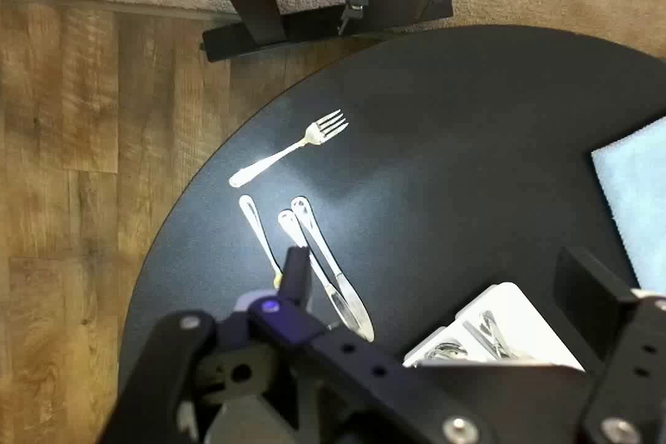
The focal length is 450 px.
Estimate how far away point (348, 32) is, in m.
1.176
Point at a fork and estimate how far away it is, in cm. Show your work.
Pixel: (322, 130)
Opposite edges: (229, 180), (344, 118)
Span in the image = √((344 − 229)² + (180 − 118)²) = 131 px
True span ≈ 16.9 cm
Distance = focal length × true span ÷ span in the image = 450 × 16.9 ÷ 131 = 58.1 cm
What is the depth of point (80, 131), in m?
1.305
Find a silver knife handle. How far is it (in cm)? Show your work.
Pixel: (301, 205)
Opposite edges: (295, 197), (339, 273)
Span in the image = √((339 − 295)² + (273 − 197)²) = 88 px
True span ≈ 11.8 cm
Distance = focal length × true span ÷ span in the image = 450 × 11.8 ÷ 88 = 60.3 cm
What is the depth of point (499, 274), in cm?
62.7
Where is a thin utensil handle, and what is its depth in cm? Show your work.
Pixel: (246, 201)
Opposite edges: (243, 195), (272, 268)
Span in the image = √((272 − 243)² + (268 − 195)²) = 79 px
True span ≈ 10.4 cm
Distance = focal length × true span ÷ span in the image = 450 × 10.4 ÷ 79 = 59.2 cm
